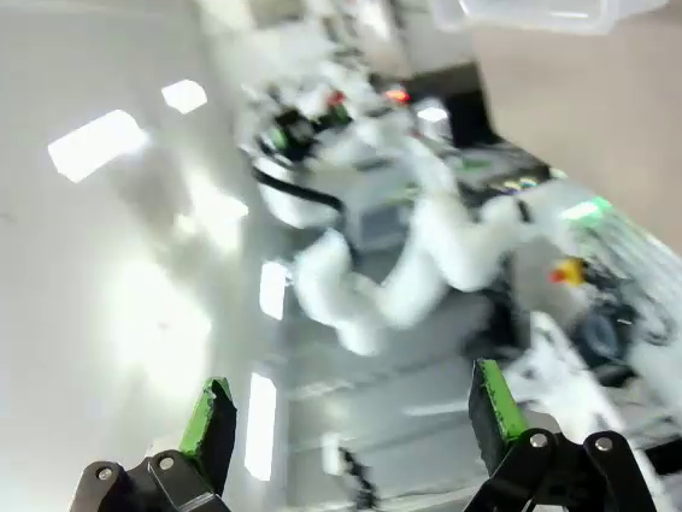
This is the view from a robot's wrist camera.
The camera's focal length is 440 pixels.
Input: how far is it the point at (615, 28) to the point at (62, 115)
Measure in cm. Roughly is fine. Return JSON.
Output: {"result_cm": 211}
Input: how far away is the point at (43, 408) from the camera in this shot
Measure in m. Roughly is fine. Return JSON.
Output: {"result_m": 1.18}
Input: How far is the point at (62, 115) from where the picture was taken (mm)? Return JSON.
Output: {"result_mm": 1688}
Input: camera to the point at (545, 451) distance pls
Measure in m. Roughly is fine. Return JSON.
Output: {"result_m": 0.09}
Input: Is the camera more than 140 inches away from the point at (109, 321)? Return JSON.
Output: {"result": false}
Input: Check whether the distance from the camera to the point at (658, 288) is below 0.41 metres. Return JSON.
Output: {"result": false}
